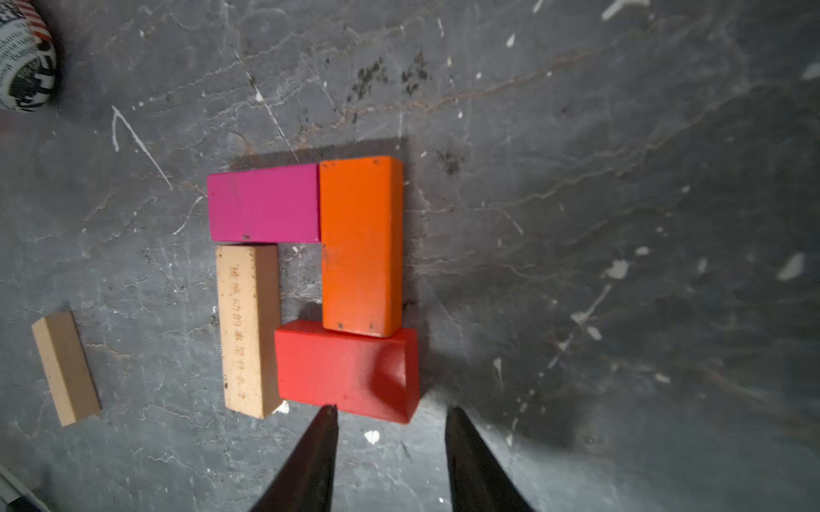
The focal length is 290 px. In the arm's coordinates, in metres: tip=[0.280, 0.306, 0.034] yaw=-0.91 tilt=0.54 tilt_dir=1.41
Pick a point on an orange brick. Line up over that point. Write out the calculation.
Orange brick: at (360, 184)
Spot straight below the gripper: (406, 405)
Error right in the image ≈ -0.018 m
Error up in the image ≈ 0.073 m
Image right, in the arm's axes = (cos(yaw), sin(yaw)) = (cos(-0.91), sin(-0.91)) = (0.614, -0.790)
Image up, in the arm's axes = (-sin(yaw), cos(yaw)) = (0.790, 0.614)
Move = error right × image right + error up × image up = -0.018 × (0.614, -0.790) + 0.073 × (0.790, 0.614) = (0.047, 0.059) m
Target = tip + move = (0.280, 0.306) + (0.047, 0.059) = (0.327, 0.365) m
Distance to move = √(0.047² + 0.059²) = 0.075 m
Lined up to begin with (within 0.02 m)? 0.075 ≥ 0.02, so no
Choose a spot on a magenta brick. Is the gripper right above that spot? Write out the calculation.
Magenta brick: at (263, 203)
Spot straight below the gripper: (406, 405)
Error right in the image ≈ -0.063 m
Error up in the image ≈ 0.068 m
Image right, in the arm's axes = (cos(yaw), sin(yaw)) = (cos(-0.91), sin(-0.91)) = (0.614, -0.790)
Image up, in the arm's axes = (-sin(yaw), cos(yaw)) = (0.790, 0.614)
Move = error right × image right + error up × image up = -0.063 × (0.614, -0.790) + 0.068 × (0.790, 0.614) = (0.015, 0.092) m
Target = tip + move = (0.280, 0.306) + (0.015, 0.092) = (0.295, 0.398) m
Distance to move = √(0.015² + 0.092²) = 0.093 m
Lined up (within 0.02 m)? 0.093 ≥ 0.02, so no
